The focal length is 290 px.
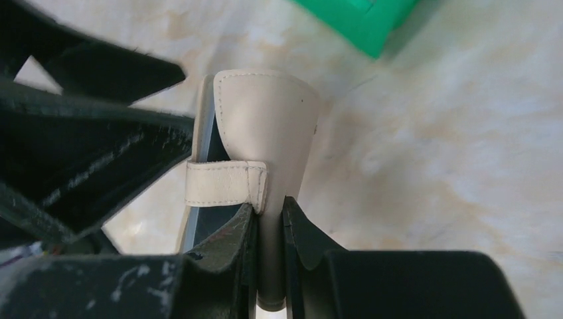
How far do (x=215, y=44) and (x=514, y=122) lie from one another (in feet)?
0.728

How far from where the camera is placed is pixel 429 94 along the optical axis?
0.175 m

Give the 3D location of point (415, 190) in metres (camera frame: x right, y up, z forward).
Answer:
(0.084, -0.018, 0.181)

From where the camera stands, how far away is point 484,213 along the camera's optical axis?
6.48 inches

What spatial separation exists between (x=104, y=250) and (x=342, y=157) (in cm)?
30.1

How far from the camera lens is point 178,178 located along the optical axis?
27.6cm

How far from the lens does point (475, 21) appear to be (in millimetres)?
162

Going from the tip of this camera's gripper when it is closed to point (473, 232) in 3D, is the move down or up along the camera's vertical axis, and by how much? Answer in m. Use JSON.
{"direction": "down", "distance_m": 0.021}

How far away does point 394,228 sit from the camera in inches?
7.39

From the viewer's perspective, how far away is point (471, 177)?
0.167m

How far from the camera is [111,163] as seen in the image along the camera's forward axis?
130 mm

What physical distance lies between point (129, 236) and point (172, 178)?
0.097m

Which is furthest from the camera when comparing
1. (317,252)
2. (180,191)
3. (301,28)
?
(180,191)

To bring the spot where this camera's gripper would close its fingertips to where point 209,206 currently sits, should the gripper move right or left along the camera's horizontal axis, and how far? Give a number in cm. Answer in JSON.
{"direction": "left", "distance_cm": 2.9}

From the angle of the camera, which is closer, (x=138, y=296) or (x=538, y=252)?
(x=138, y=296)

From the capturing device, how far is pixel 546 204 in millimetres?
152

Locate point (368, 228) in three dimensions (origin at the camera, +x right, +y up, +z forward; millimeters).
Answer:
(59, -46, 195)

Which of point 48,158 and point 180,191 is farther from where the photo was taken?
point 180,191

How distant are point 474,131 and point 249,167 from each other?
5.26 inches

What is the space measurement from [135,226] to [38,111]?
232mm

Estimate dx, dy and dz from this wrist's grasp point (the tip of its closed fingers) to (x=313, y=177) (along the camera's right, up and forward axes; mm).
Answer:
(27, 9, 63)

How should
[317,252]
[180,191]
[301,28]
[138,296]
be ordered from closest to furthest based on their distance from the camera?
[138,296]
[317,252]
[301,28]
[180,191]

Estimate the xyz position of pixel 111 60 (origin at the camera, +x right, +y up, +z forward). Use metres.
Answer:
(-0.114, 0.068, 0.190)

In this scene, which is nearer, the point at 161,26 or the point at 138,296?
the point at 138,296

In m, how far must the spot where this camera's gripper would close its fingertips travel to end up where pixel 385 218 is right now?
0.085

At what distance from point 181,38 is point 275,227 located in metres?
0.222

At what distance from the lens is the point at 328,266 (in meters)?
0.037
